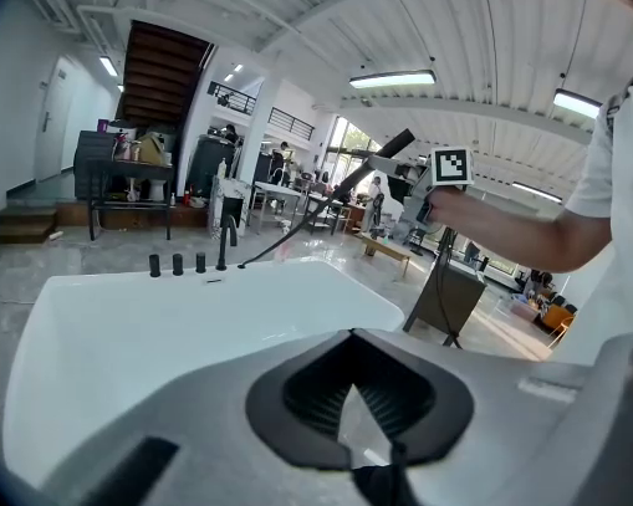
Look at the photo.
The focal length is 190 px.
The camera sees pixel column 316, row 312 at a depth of 124.2 cm.
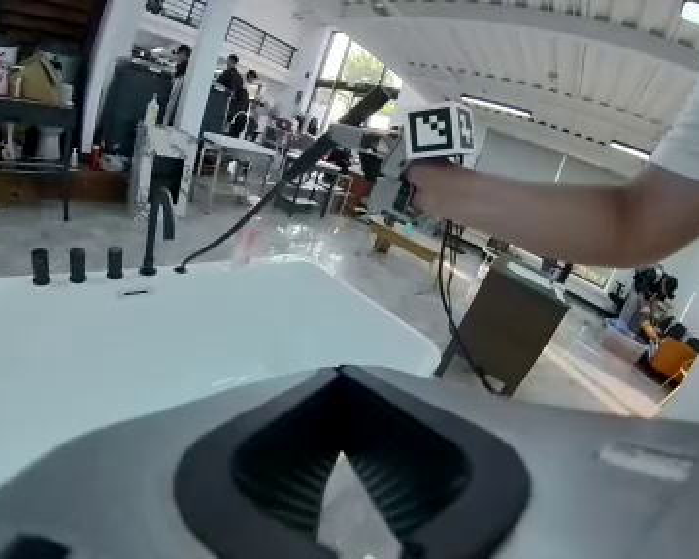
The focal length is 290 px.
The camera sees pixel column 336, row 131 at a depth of 38.4 cm.
